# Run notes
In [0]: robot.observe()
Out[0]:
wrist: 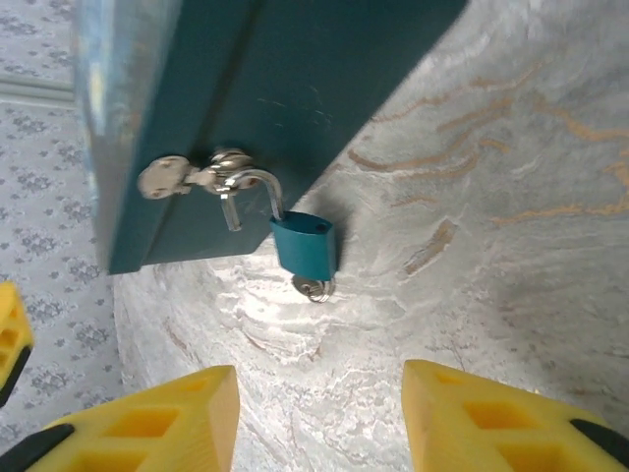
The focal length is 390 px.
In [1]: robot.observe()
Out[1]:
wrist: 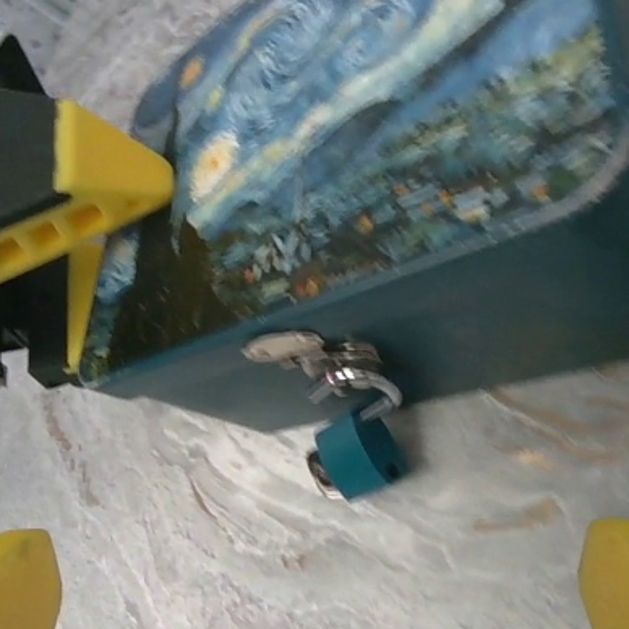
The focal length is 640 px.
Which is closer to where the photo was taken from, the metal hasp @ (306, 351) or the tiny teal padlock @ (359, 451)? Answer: the metal hasp
